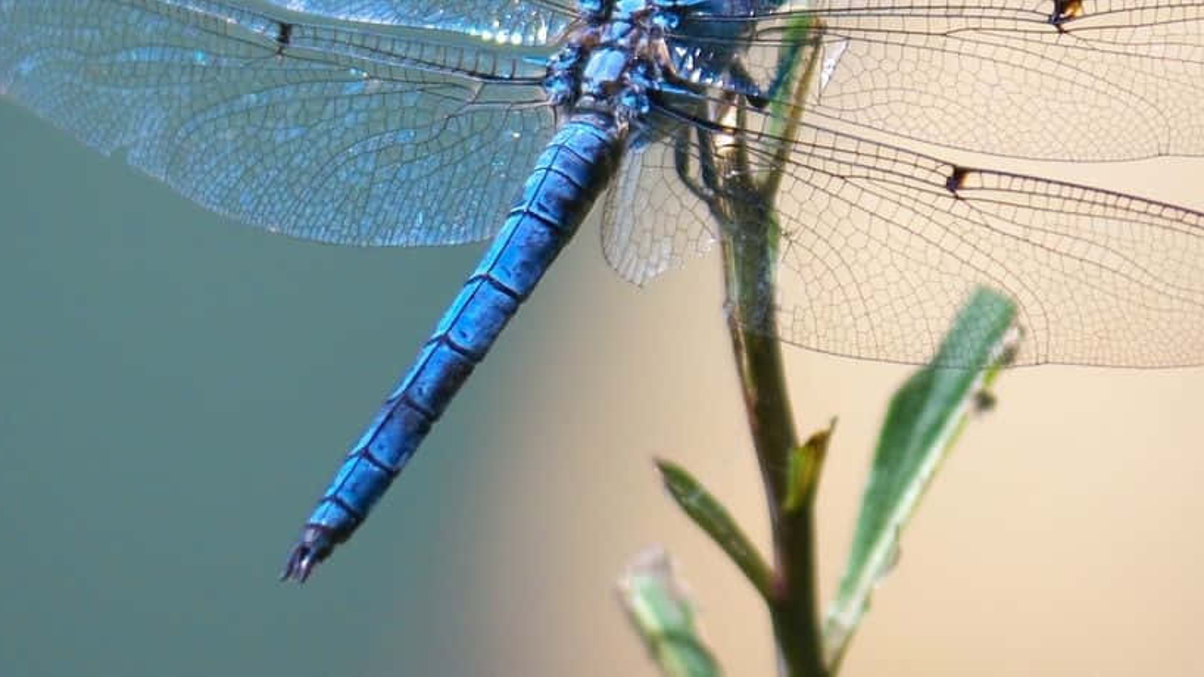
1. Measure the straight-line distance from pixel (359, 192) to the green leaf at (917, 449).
7.1 centimetres
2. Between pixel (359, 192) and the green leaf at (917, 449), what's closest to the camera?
the green leaf at (917, 449)
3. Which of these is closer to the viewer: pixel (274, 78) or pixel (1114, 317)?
pixel (1114, 317)
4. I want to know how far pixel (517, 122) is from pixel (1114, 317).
5.8 centimetres
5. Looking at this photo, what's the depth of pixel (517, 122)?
20.0 centimetres
